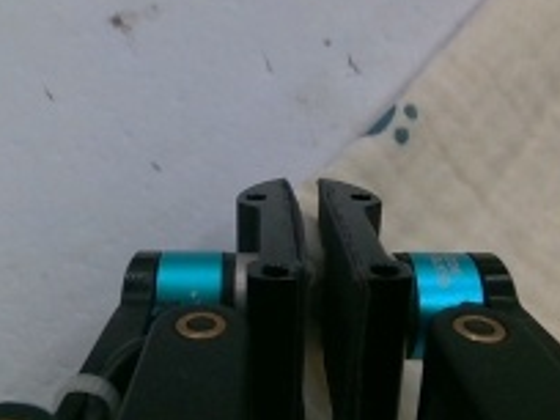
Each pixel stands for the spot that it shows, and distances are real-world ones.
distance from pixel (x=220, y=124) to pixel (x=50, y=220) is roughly 4.3 centimetres
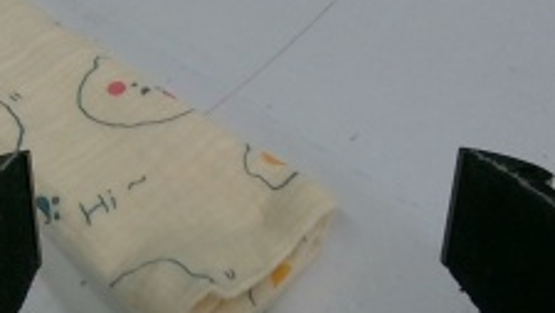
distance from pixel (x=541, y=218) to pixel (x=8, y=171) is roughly 8.4 centimetres
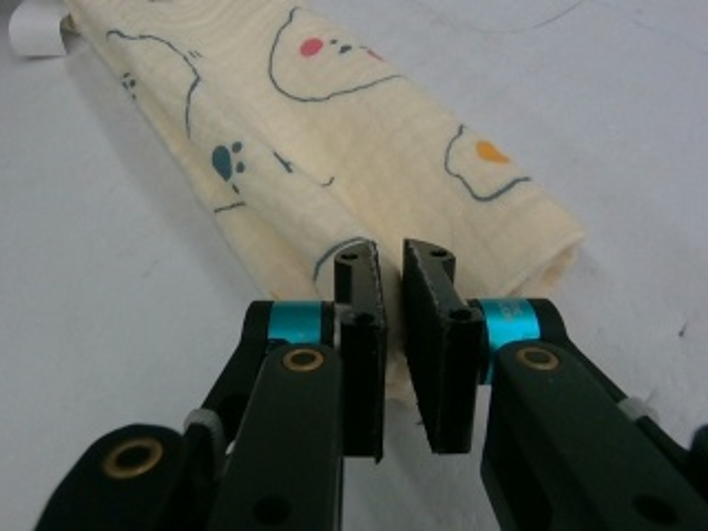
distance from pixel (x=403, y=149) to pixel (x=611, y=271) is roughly 6.1 centimetres
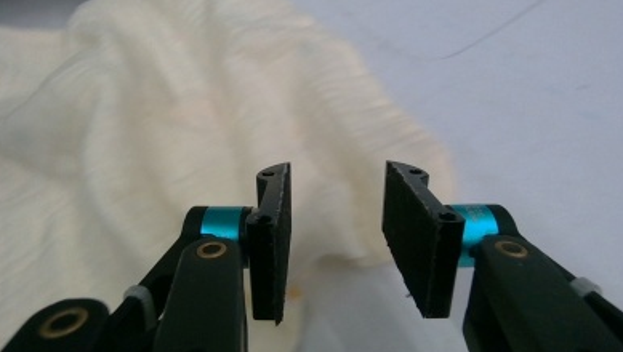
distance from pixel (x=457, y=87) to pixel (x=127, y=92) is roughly 19.1 centimetres
